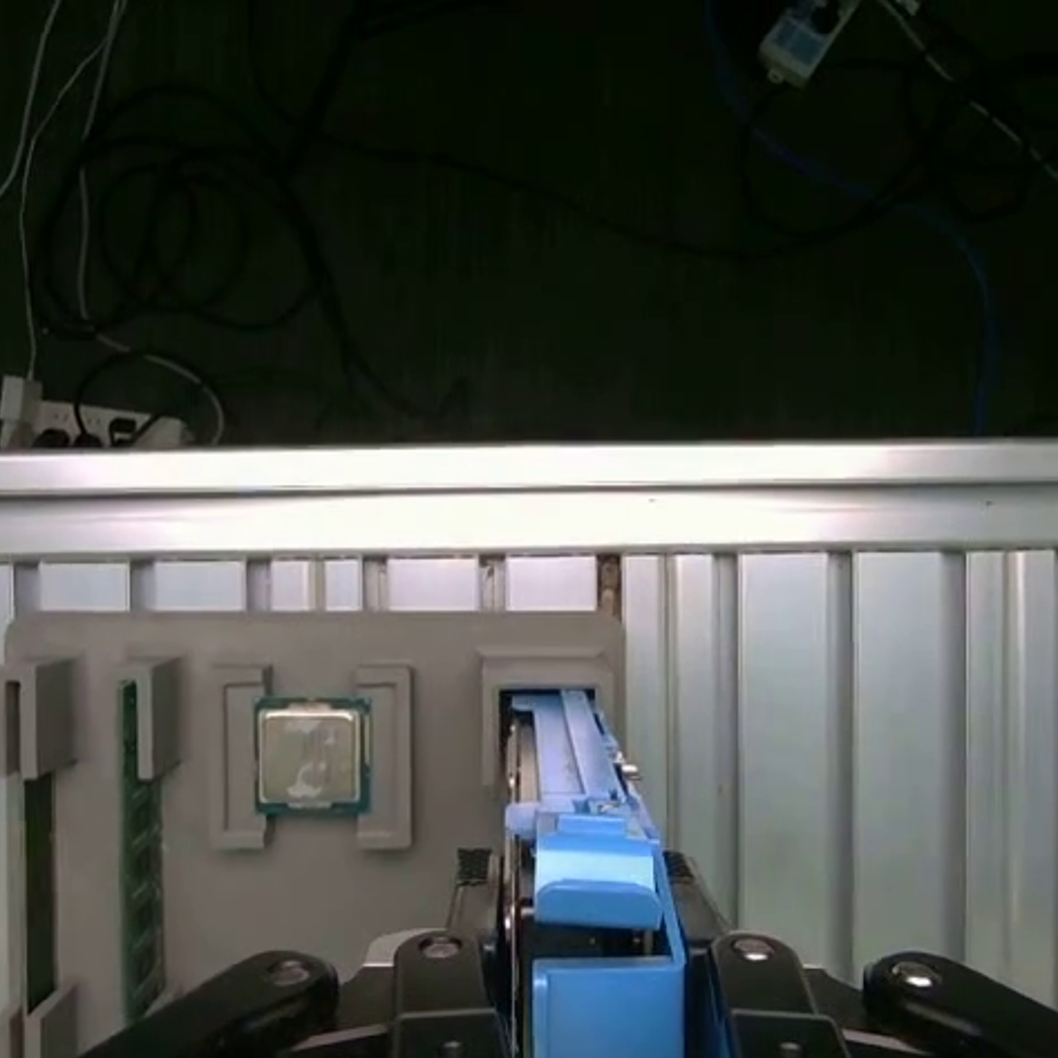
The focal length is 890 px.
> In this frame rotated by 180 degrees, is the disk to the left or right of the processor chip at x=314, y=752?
left
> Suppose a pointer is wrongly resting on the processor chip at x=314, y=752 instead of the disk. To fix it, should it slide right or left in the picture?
right
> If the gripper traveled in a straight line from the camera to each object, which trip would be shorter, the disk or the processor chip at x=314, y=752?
the disk
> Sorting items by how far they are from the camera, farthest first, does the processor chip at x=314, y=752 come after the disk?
no
